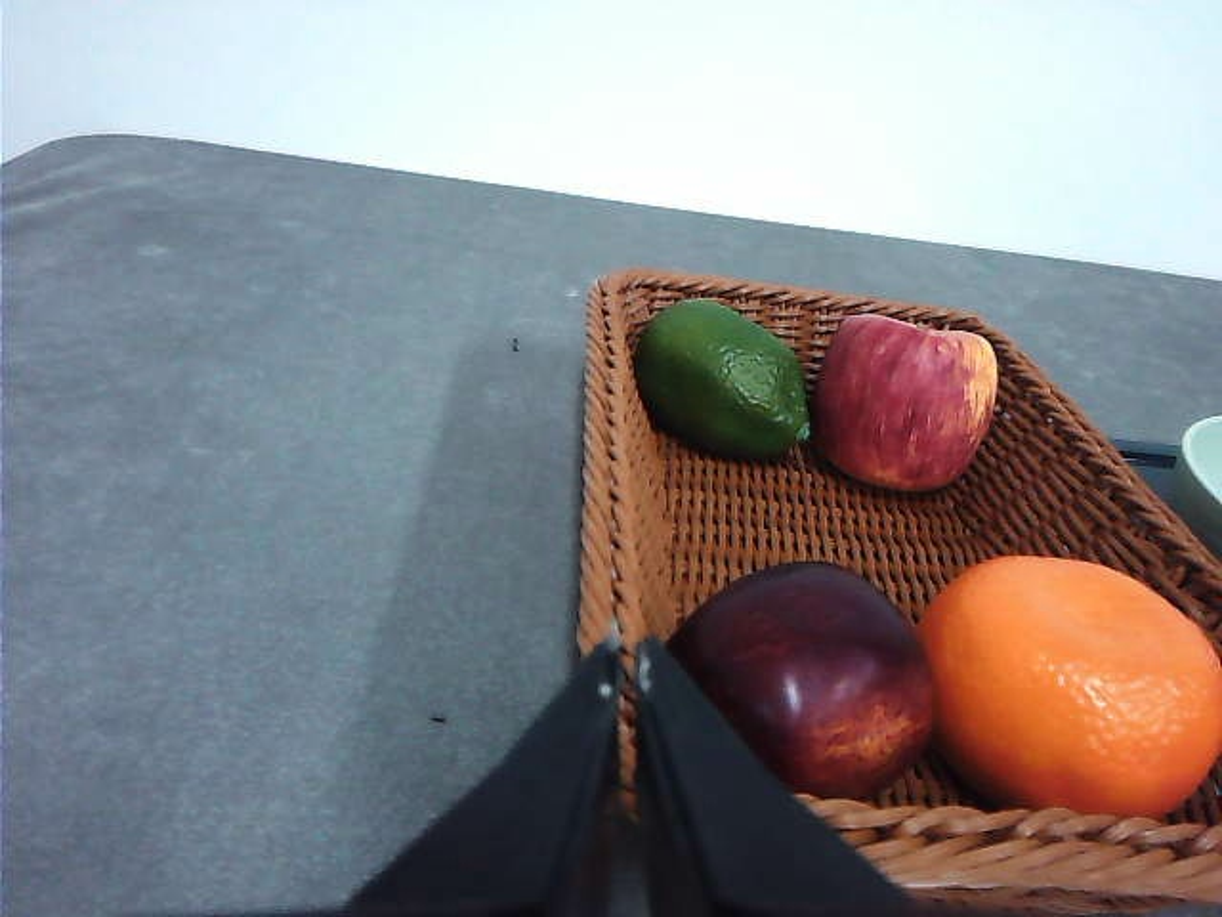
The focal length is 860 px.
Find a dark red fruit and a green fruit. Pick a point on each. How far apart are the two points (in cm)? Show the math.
Dark red fruit: at (812, 673), depth ≈ 20.0 cm
Green fruit: at (724, 379), depth ≈ 35.0 cm
Difference in the image plane ≈ 8.1 cm
Depth difference = 35.0 − 20.0 = 15.0 cm
Total distance = √(difference in the image plane² + depth difference²) = √(8.1² + 15.0²) = 17.0 cm
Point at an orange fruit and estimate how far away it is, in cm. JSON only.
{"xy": [1070, 681], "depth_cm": 21.2}
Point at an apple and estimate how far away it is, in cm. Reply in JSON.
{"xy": [907, 400], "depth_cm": 33.5}
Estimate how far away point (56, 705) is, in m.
0.241
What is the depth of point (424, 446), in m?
0.373
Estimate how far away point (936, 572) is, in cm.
33.5
